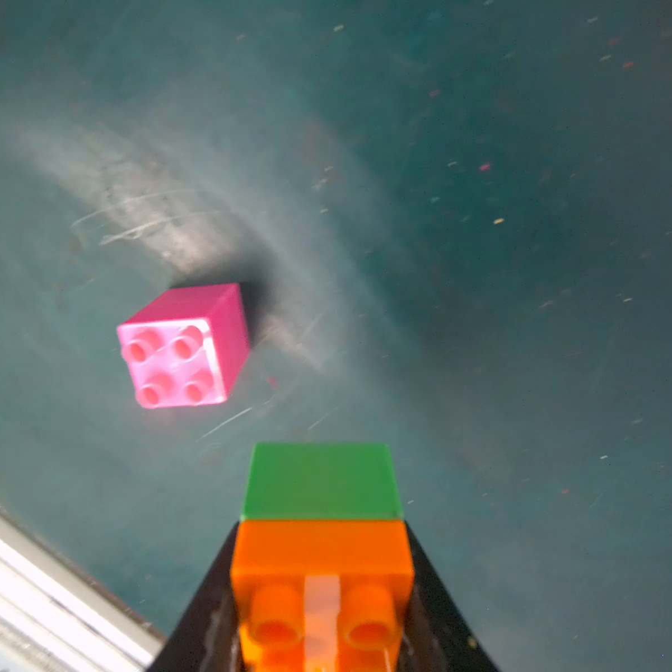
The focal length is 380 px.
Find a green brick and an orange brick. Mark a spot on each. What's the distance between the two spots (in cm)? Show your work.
Green brick: pixel (311, 481), depth ≈ 8.3 cm
Orange brick: pixel (322, 577), depth ≈ 6.9 cm
Gap in the image plane ≈ 1.1 cm
Depth gap = 8.3 − 6.9 = 1.4 cm
Straight-line distance = √(gap in the image plane² + depth gap²) = √(1.1² + 1.4²) = 1.8 cm
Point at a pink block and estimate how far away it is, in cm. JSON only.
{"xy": [184, 341], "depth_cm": 12.9}
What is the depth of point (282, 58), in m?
0.134
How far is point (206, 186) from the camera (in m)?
0.151
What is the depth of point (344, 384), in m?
0.178
